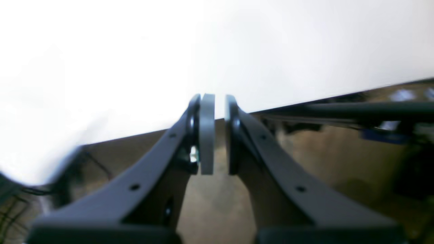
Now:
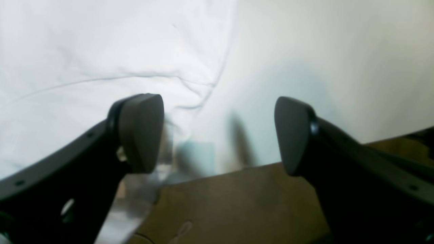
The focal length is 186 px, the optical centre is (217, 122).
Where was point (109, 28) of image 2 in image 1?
out of view
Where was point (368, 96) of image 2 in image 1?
[313, 56]
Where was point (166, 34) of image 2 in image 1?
out of view
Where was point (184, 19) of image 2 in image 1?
out of view
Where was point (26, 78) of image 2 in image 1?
out of view
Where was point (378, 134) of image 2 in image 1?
[324, 93]
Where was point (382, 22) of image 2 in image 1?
out of view
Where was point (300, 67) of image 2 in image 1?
[255, 19]
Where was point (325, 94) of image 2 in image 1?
[278, 49]
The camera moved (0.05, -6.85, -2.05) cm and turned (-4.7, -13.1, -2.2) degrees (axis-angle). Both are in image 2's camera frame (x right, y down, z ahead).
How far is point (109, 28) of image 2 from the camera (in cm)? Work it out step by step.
Same point in image 1: out of view, so can't triangulate
Estimated depth: about 16.3 cm
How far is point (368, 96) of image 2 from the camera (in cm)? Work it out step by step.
Same point in image 1: (313, 56)
Lens distortion: small
With the camera's turn undone = (313, 56) rotated by (4.7, 13.1, 2.2) degrees = (384, 30)
Shift in y = 30 - 96 = -66 px
Pixels from centre = 30 - 122 = -92 px
Depth = (focal length * move down - pixels from centre * move ahead) / shift = (186 * (-6.85) - (-92) * (-2.05)) / (-66) = (-1274.1 - 188.6) / (-66) = -1462.7 / (-66) = 22.2 cm
